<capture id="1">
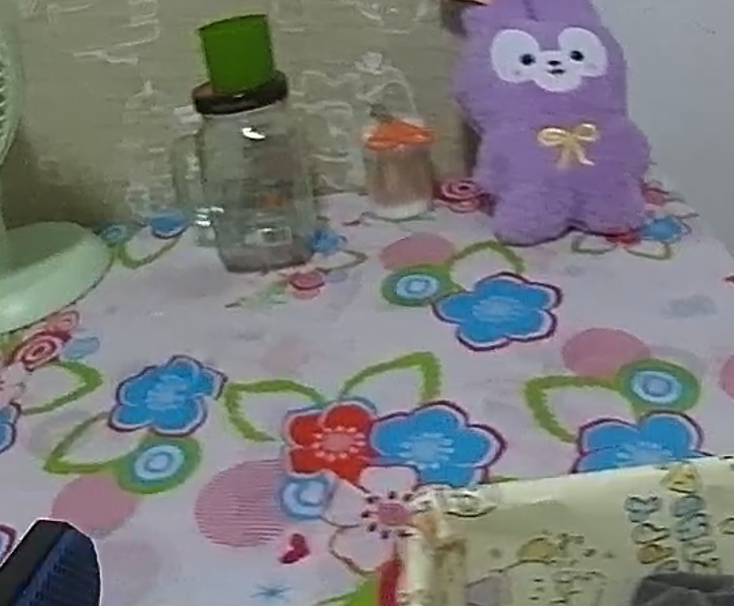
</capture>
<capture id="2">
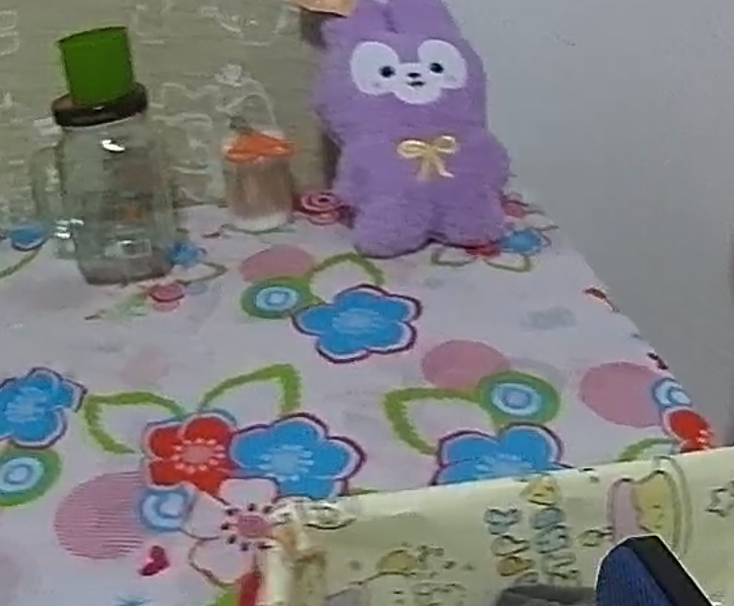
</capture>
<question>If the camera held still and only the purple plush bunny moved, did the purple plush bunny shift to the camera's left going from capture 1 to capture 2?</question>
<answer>yes</answer>
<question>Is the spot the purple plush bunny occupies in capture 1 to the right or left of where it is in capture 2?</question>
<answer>right</answer>
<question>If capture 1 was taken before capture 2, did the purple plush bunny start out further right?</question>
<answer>yes</answer>
